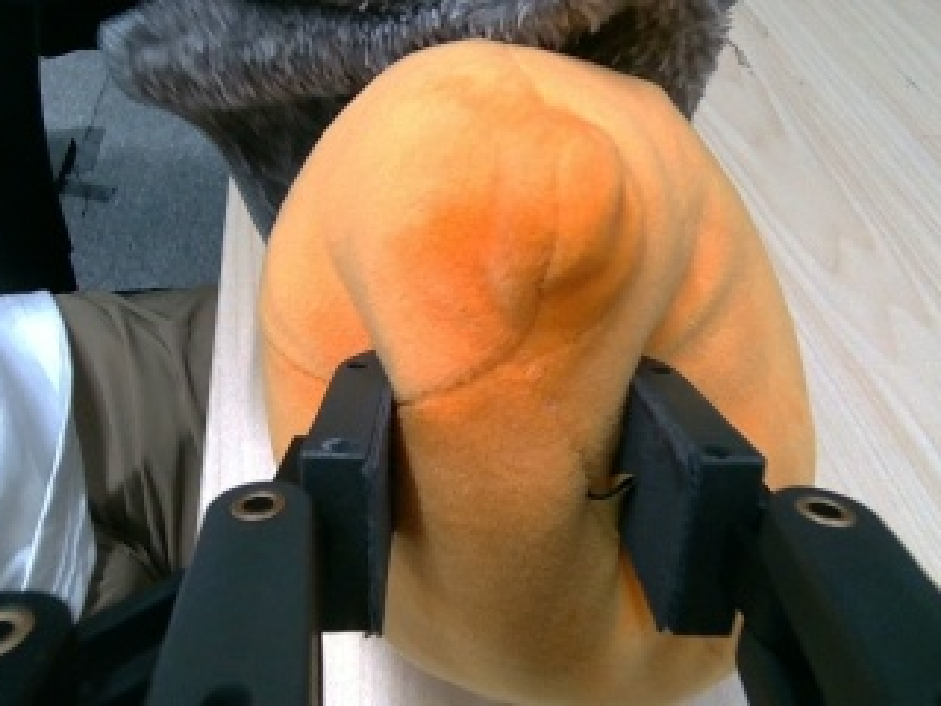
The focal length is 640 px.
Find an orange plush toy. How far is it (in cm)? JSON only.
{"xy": [513, 242], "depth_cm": 7.8}
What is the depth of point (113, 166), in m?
1.311
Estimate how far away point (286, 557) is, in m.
0.059
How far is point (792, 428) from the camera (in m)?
0.117
